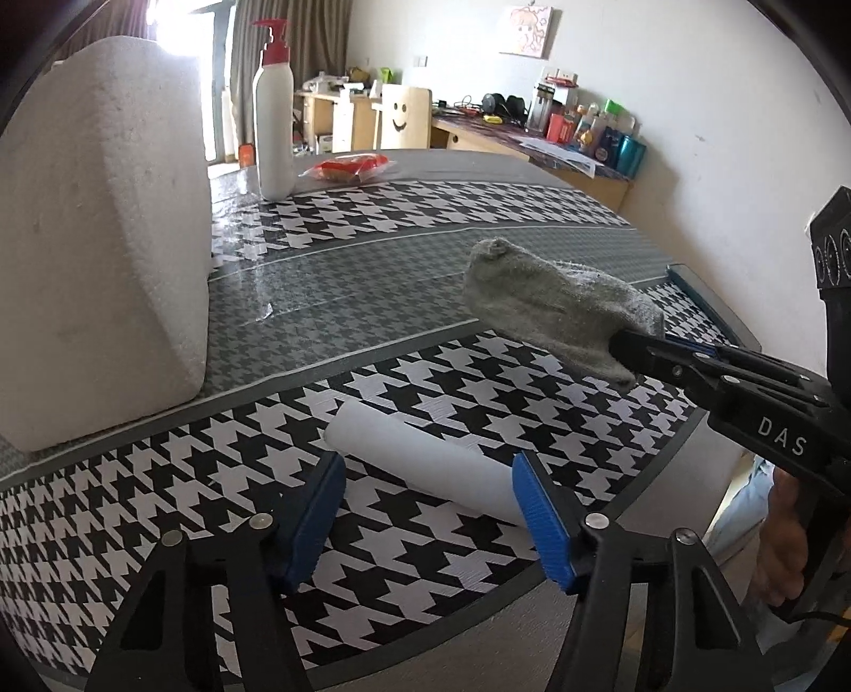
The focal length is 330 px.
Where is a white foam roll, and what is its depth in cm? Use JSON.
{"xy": [426, 458], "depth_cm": 12.4}
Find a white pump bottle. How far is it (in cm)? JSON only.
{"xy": [274, 122], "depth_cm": 20.8}
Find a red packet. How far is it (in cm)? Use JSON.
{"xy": [346, 167], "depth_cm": 30.0}
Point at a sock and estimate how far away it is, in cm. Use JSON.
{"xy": [548, 309], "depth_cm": 14.1}
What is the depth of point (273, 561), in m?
0.060
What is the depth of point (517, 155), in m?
0.620
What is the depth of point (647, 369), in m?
0.124
